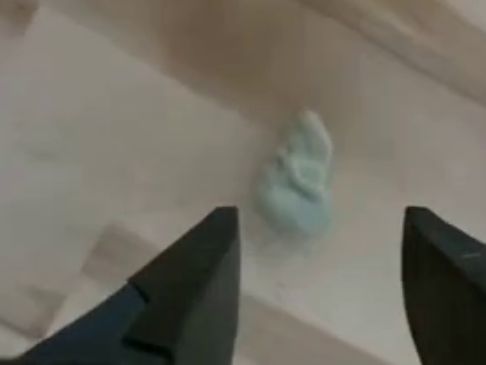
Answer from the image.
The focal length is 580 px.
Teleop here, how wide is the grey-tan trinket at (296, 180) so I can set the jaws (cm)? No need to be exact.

2 centimeters

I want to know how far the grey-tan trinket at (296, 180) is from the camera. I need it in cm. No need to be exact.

Maybe 17 centimeters.

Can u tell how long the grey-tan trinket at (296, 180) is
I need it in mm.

Maybe 35 millimeters.

